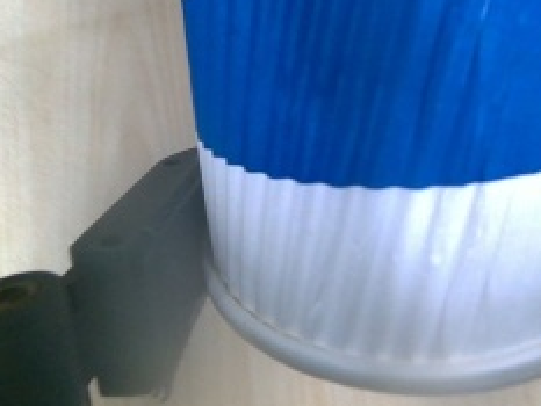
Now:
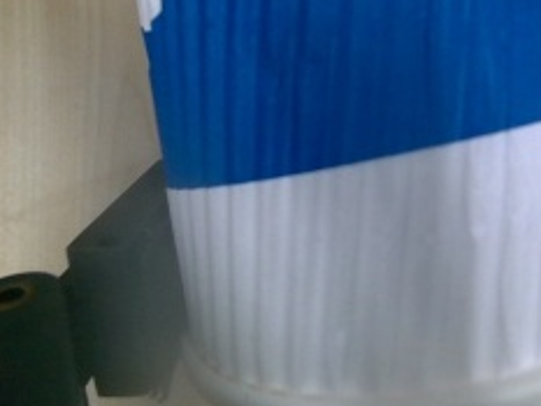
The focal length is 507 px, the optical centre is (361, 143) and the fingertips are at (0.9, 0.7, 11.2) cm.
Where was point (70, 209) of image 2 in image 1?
[54, 52]
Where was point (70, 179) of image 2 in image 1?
[53, 21]
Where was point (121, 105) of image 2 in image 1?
out of view
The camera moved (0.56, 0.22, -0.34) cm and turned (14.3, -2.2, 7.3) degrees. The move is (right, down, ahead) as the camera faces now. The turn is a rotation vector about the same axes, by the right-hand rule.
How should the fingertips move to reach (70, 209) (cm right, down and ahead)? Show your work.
In image 1: (54, 52)
Lens distortion: small
Without the rotation = (54, 52) rotated by (-14.3, 2.2, -7.3) degrees = (80, 217)
Parallax in x = 80 - 70 = 10 px
Pixels from centre = 80 - 361 = -281 px
Depth = (focal length · move right - pixels from centre · move ahead) / parallax = (507 · 0.56 - (-281) · (-0.34)) / 10 = (283.92 - 95.54) / 10 = 188.38 / 10 = 18.8 cm
Right of the camera = (x - centre x) · depth / focal length = (70 - 361) · 18.8 / 507 = -10.8 cm
Down from the camera = (y - centre y) · depth / focal length = (209 - 143) · 18.8 / 507 = 2.4 cm
From the fingertips = (right, down, depth) - fingertips = (-10.8, 2.4, 18.8) - (0.9, 0.7, 11.2) = (-11.7, 1.7, 7.6) cm
Would the fingertips close on that exact spot? no
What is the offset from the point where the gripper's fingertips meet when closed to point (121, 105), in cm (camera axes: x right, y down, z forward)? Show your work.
In image 1: out of view, so can't triangulate
Estimated depth ≈ 20.9 cm
Right of the camera = (x - centre x) · depth / focal length = (121 - 361) · 20.9 / 507 = -9.9 cm
Down from the camera = (y - centre y) · depth / focal length = (105 - 143) · 20.9 / 507 = -1.6 cm
From the fingertips = (right, down, depth) - fingertips = (-9.9, -1.6, 20.9) - (0.9, 0.7, 11.2) = (-10.8, -2.3, 9.7) cm
Would the fingertips close on that exact spot? no
